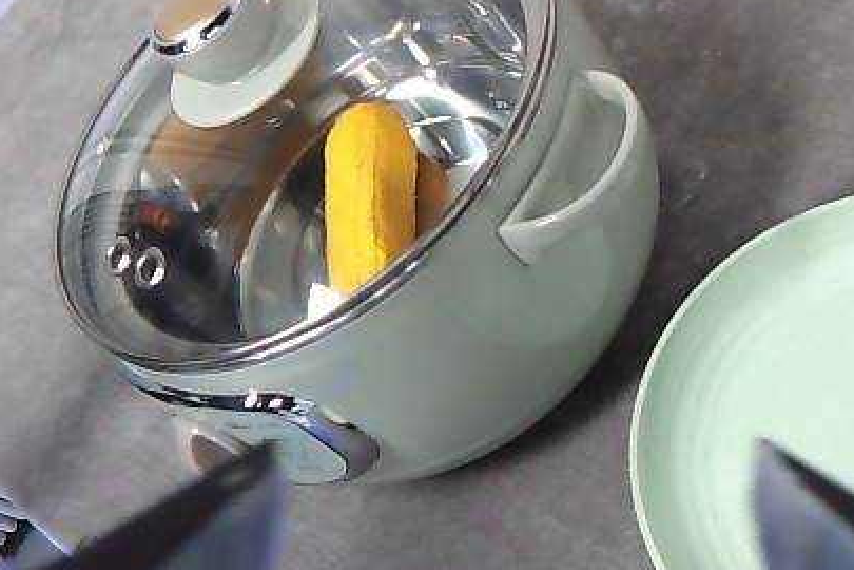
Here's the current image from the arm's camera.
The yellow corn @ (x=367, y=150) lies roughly 321 mm from the fingertips.
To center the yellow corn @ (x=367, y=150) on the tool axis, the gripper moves 68 mm to the left and 30 mm down.
